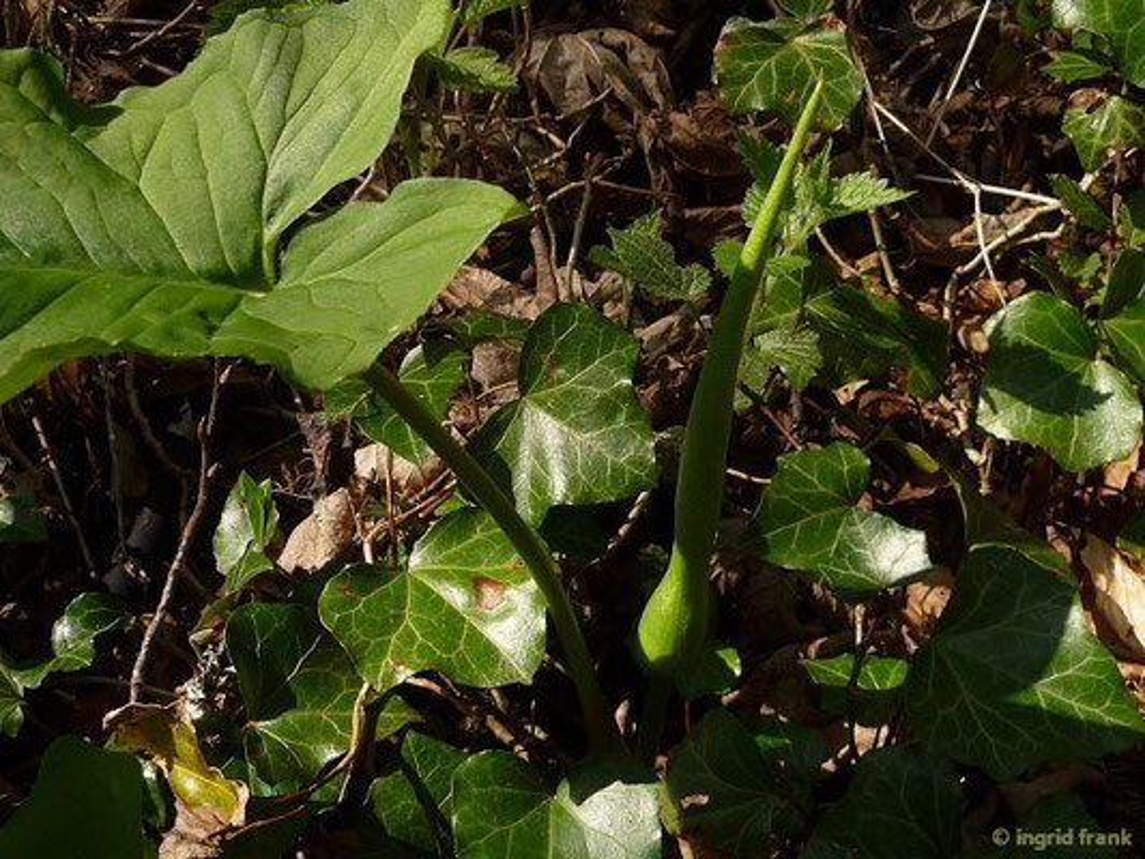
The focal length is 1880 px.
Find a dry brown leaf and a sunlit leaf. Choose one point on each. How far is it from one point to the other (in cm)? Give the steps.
Dry brown leaf: at (321, 535), depth ≈ 58.3 cm
Sunlit leaf: at (572, 417), depth ≈ 48.7 cm
Difference in the image plane ≈ 8.6 cm
Depth difference = 58.3 - 48.7 = 9.6 cm
Distance = sqrt(difference in the image plane^2 + depth difference^2) = sqrt(8.6^2 + 9.6^2) = 12.9 cm
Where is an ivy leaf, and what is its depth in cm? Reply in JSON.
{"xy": [443, 608], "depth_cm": 46.9}
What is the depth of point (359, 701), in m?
0.480
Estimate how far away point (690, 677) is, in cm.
48.3
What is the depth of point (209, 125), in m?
0.415
